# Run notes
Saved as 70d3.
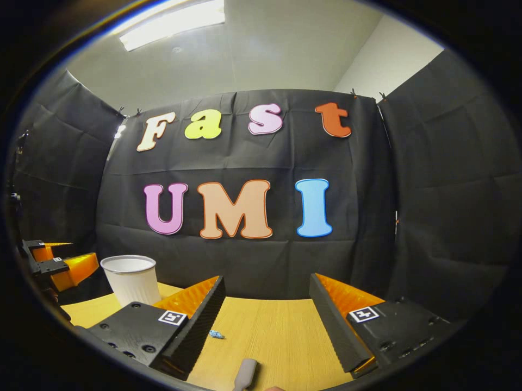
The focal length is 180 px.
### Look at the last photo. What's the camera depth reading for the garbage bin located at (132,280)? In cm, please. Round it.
Approximately 39 cm.

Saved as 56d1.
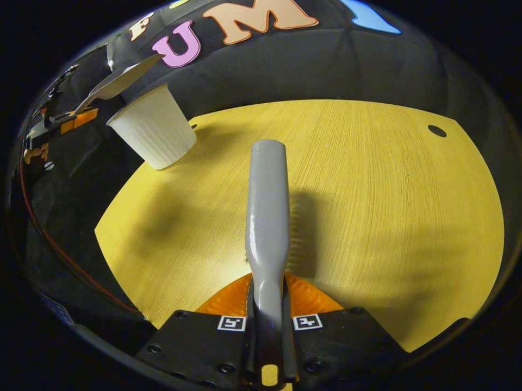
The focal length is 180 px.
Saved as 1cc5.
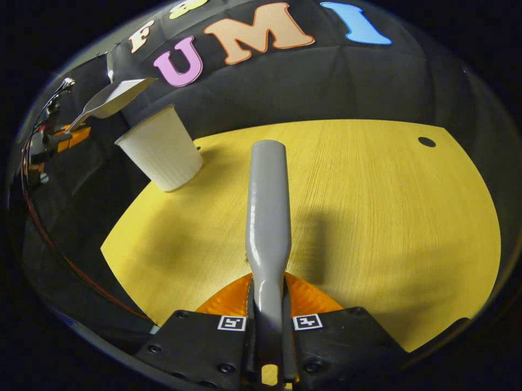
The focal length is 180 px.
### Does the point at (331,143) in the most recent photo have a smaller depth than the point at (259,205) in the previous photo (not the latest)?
No.

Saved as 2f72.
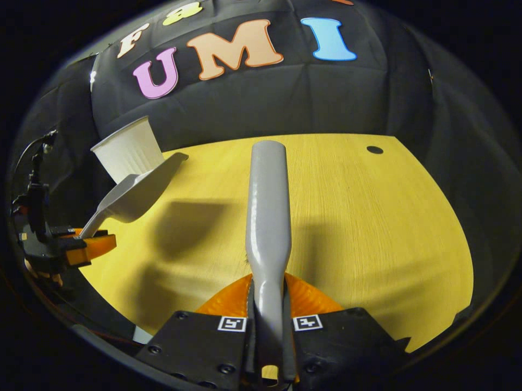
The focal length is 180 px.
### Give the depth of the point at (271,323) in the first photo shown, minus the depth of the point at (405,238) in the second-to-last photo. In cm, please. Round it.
32 cm.

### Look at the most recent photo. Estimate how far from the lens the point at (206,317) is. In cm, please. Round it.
Approximately 6 cm.

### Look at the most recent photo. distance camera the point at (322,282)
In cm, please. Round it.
Approximately 17 cm.

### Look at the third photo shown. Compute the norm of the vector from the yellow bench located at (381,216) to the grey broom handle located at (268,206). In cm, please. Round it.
Approximately 19 cm.

